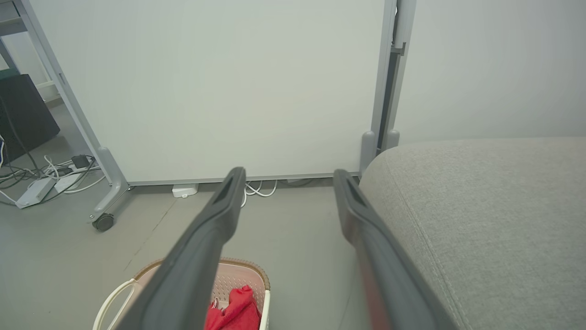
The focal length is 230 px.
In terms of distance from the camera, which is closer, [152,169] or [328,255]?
[328,255]

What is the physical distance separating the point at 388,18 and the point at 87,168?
4.775ft

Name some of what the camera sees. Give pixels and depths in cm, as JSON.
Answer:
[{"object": "basket", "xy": [249, 271], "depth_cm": 45.6}, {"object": "seat", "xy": [494, 220], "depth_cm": 25.0}]

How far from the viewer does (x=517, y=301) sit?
0.594ft

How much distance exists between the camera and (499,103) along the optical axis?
25.94 inches

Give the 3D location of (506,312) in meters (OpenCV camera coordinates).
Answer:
(0.185, 0.128, 0.178)

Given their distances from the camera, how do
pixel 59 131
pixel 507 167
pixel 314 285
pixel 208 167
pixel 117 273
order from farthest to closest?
pixel 59 131, pixel 208 167, pixel 117 273, pixel 314 285, pixel 507 167

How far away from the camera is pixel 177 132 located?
2.471ft

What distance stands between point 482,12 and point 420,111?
282 millimetres

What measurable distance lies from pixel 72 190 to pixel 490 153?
1.49 m

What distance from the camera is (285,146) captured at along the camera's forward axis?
0.77 metres

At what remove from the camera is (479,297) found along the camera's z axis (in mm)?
196

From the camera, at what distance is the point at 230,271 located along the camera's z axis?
476 millimetres

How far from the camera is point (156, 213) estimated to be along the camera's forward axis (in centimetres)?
82.2

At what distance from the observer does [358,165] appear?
0.81m

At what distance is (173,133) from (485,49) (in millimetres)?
966

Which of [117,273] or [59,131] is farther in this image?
[59,131]

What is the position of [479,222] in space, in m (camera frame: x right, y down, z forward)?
(0.219, 0.069, 0.251)
